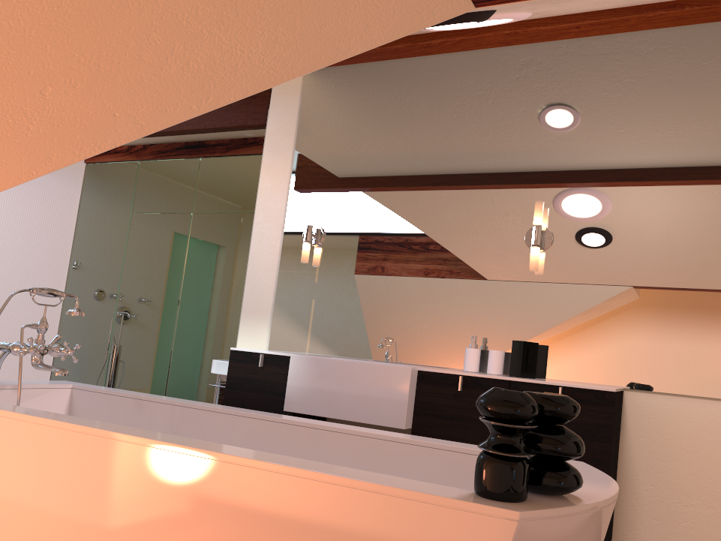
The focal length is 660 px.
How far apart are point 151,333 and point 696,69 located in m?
4.32

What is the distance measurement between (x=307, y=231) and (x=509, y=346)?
126 cm

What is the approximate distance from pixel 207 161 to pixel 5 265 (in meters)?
1.88

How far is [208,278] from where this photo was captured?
5.35 m

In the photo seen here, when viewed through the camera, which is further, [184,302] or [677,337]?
[184,302]

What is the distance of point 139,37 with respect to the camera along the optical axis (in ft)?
3.36

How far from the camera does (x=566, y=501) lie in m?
1.28

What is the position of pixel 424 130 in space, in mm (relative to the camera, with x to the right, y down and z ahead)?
(339, -740, 3562)

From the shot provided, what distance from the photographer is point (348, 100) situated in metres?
3.82

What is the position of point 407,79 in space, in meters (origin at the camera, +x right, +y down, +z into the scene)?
(0.26, -1.04, 3.68)

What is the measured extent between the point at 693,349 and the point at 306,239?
1967mm

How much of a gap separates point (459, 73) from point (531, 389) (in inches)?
68.9

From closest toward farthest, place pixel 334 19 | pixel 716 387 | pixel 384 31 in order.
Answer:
1. pixel 334 19
2. pixel 384 31
3. pixel 716 387

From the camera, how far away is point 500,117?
3389 millimetres

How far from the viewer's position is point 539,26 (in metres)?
2.30

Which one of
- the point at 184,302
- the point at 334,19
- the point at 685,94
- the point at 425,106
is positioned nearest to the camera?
the point at 334,19

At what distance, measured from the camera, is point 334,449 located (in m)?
2.09

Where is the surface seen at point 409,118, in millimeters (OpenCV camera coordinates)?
(263, -821, 3620)

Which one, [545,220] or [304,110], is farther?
[304,110]

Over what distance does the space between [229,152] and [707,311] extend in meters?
3.84

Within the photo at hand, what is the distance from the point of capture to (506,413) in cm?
122

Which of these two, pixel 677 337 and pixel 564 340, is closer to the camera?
pixel 677 337

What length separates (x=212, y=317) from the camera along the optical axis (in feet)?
17.2
